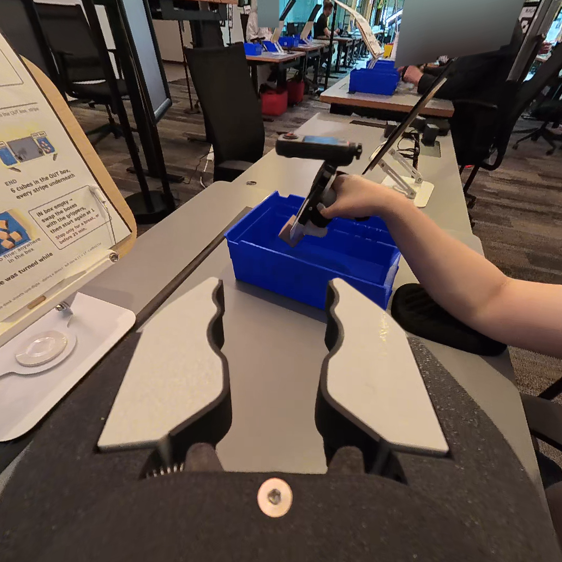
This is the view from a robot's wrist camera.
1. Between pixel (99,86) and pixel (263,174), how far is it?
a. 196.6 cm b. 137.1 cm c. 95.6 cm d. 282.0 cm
d
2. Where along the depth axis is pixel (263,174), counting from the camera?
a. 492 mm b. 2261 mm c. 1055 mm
c
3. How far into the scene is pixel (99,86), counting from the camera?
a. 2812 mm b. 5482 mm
a
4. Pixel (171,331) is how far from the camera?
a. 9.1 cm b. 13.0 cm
a
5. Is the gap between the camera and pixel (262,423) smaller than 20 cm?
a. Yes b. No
b
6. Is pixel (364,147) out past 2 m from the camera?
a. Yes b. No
b
